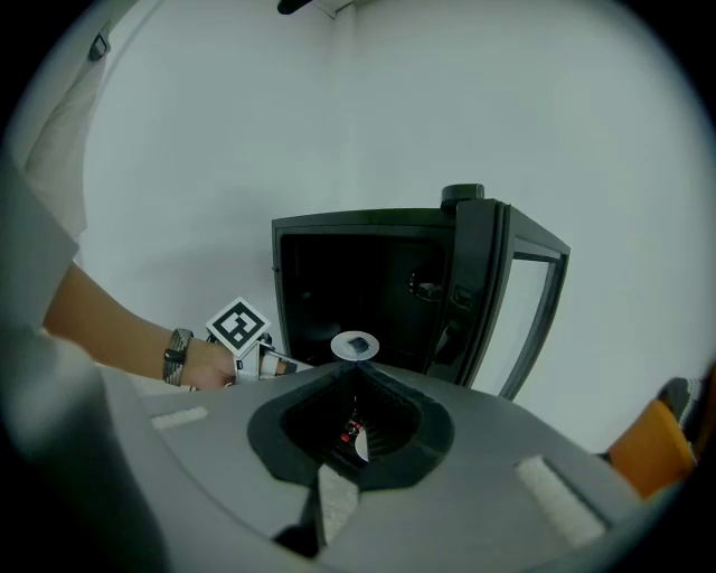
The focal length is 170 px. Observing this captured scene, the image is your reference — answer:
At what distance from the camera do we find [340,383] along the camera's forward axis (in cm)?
8.6

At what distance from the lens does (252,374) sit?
178 millimetres

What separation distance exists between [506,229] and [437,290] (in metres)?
0.139

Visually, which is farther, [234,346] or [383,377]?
[234,346]

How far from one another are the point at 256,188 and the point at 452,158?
685 mm

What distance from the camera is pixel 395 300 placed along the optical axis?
0.530 m

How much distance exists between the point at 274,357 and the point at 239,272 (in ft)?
1.512

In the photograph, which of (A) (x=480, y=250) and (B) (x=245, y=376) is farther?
(B) (x=245, y=376)

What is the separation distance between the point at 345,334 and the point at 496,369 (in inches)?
18.99

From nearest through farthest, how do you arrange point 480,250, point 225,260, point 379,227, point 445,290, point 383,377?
point 383,377
point 480,250
point 445,290
point 379,227
point 225,260

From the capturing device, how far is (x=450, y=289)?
0.471 feet

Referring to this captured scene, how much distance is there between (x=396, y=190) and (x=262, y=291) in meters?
0.637

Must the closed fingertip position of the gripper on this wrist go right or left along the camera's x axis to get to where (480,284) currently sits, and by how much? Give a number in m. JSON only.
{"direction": "right", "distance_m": 0.102}

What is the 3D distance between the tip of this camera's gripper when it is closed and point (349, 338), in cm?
45.7

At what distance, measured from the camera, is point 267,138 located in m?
0.475

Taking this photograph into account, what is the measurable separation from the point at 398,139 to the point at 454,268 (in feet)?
2.174

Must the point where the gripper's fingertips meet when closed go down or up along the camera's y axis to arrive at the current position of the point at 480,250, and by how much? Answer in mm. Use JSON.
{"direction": "up", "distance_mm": 79}

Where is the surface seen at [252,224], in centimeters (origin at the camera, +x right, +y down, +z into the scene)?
(-38.1, -21.3, 52.5)

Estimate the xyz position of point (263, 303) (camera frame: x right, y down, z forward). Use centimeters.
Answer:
(-37.6, 7.7, 60.9)

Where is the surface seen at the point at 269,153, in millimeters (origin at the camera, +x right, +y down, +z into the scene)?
(-341, -492, 499)

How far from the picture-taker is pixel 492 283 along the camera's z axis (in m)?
0.110

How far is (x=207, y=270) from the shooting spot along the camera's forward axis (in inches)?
17.02

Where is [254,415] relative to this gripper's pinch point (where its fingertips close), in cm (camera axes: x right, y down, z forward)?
(-3.2, -0.5, -6.0)

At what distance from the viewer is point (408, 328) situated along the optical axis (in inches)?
20.57

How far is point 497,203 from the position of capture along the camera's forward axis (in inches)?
3.79

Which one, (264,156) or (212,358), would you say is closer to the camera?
(212,358)

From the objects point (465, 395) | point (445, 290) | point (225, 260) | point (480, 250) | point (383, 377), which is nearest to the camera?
point (465, 395)
